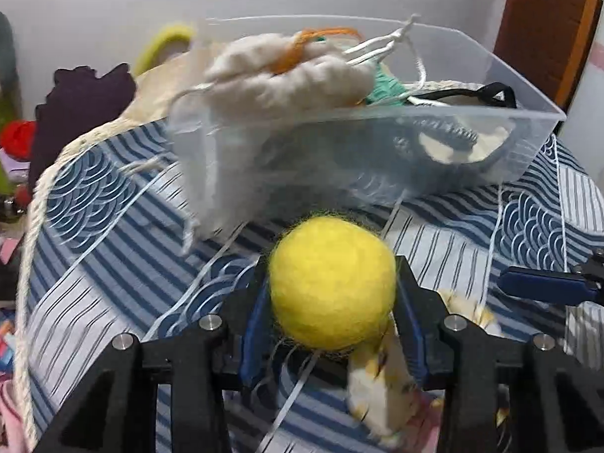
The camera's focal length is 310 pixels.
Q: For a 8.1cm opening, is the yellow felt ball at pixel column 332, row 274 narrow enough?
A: yes
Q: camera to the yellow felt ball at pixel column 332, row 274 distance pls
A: By my estimate, the yellow felt ball at pixel column 332, row 274 is 9.6cm from the camera.
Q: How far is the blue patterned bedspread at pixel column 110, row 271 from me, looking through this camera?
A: In this image, the depth of the blue patterned bedspread at pixel column 110, row 271 is roughly 13.4cm.
